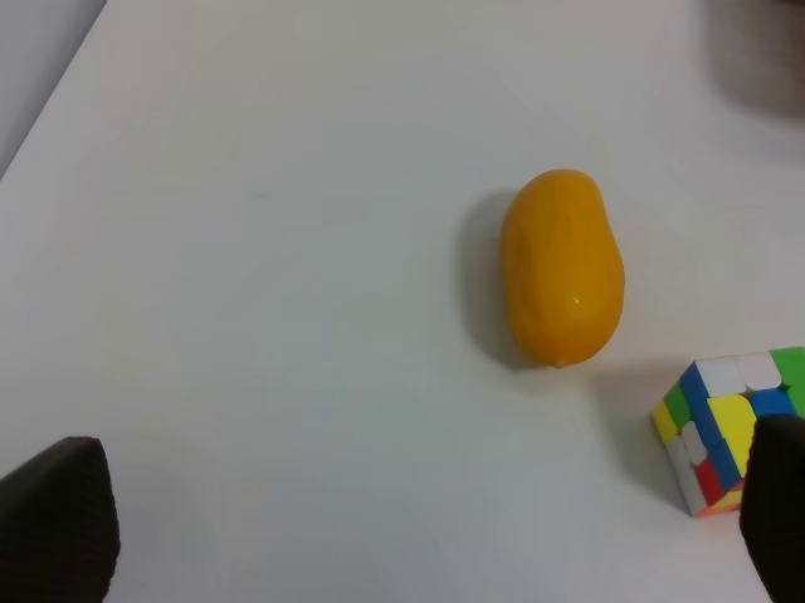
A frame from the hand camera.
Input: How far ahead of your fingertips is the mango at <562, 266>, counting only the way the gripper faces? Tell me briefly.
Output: To be level with the mango at <562, 266>, the gripper must still advance 14.3 cm.
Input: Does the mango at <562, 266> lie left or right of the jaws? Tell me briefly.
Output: To bring the tool in line with the mango at <562, 266>, nudge it right.
